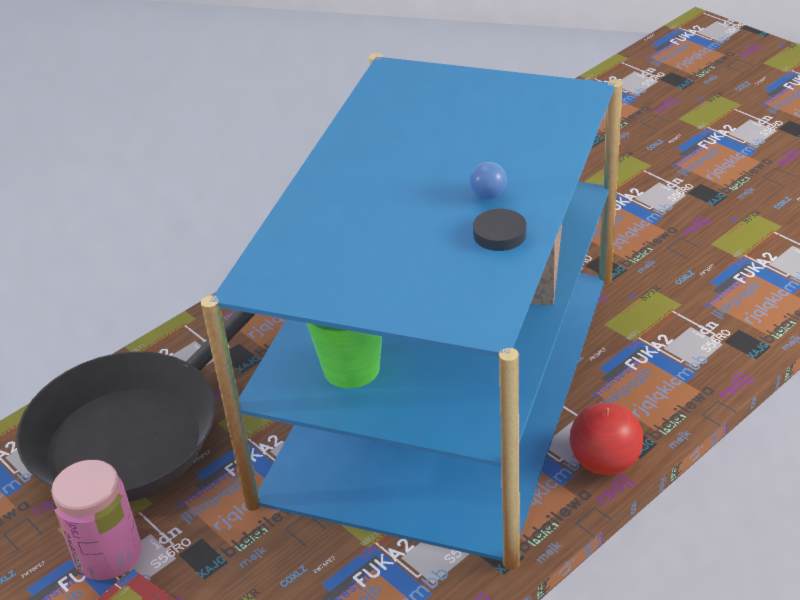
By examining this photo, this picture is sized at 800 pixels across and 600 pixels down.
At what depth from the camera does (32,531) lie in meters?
1.45

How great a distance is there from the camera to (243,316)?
162.7cm

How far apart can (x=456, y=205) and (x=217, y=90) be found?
255.0 centimetres

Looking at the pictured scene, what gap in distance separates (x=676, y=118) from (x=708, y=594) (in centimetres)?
87.6

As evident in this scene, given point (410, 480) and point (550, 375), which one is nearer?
point (410, 480)

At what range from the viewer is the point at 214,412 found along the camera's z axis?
1.52 meters

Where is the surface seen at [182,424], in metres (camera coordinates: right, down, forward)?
(-0.270, 0.154, 1.562)

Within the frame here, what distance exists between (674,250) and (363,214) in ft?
1.94

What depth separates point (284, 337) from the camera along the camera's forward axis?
1.44m

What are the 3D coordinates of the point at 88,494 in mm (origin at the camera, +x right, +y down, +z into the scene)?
(-328, 205, 1324)

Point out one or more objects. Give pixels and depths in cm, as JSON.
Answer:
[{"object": "ball", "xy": [488, 180], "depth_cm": 133.4}, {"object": "jar", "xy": [96, 519], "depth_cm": 132.3}]

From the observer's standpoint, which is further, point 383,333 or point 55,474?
point 55,474

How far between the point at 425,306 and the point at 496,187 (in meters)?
0.18

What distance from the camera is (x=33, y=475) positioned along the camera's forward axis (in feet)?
4.78

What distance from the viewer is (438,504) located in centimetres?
143.4

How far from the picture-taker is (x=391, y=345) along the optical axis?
1419mm

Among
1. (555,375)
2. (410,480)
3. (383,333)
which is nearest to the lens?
(383,333)

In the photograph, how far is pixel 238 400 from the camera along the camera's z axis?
4.420 feet
